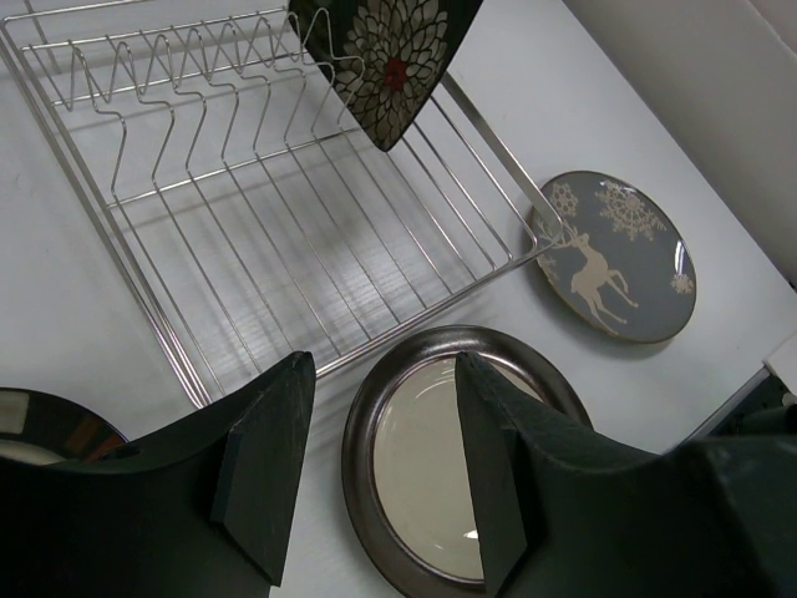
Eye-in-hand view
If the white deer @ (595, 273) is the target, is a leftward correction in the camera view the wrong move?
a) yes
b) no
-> a
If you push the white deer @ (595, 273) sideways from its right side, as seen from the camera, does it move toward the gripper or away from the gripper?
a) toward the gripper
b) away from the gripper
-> a
